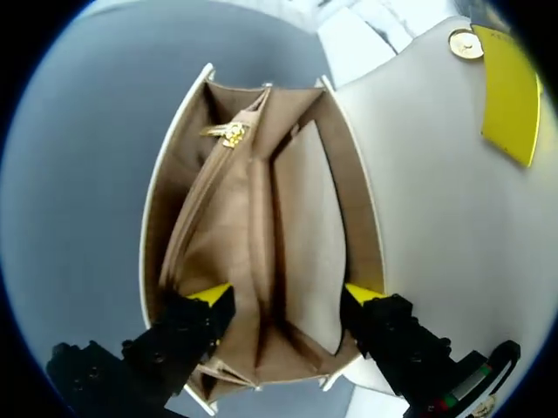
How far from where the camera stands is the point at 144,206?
13.5 centimetres

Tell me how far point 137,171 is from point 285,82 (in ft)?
0.844

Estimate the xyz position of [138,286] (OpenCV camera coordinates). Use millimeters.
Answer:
(-138, 65, 121)

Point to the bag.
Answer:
[261, 218]

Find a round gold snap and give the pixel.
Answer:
[466, 44]

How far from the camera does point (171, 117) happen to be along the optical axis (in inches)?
5.98

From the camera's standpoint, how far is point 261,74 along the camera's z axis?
8.85 inches

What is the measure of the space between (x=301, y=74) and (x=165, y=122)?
262 millimetres

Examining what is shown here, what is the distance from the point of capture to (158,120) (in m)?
0.143

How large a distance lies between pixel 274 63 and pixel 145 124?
23.9cm

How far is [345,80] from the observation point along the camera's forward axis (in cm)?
30.4

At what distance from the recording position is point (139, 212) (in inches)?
5.18

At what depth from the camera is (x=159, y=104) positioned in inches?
5.61

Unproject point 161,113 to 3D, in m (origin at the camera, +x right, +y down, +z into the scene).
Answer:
(-0.138, -0.114, 0.145)

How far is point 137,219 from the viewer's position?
5.10 inches
